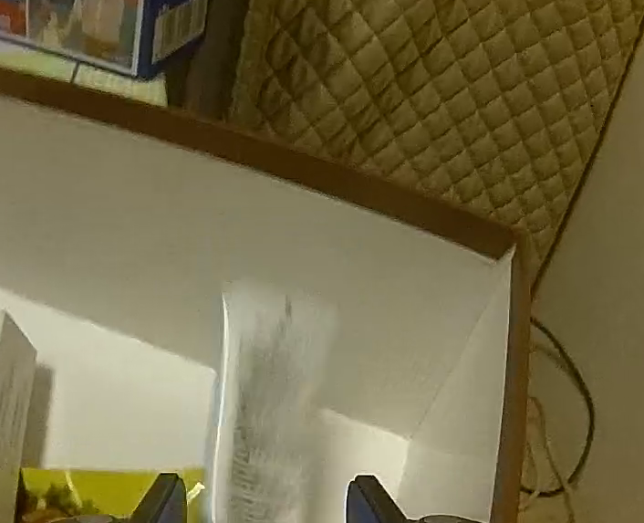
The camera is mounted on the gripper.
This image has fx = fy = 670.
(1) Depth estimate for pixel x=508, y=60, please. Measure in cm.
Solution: About 62.2 centimetres from the camera.
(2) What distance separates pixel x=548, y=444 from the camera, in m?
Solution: Somewhere near 0.733 metres.
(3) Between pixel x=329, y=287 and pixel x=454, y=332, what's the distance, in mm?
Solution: Estimated: 47 millimetres.
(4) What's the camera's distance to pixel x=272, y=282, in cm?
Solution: 25.0 centimetres from the camera.
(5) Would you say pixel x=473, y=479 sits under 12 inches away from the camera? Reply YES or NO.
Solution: YES.
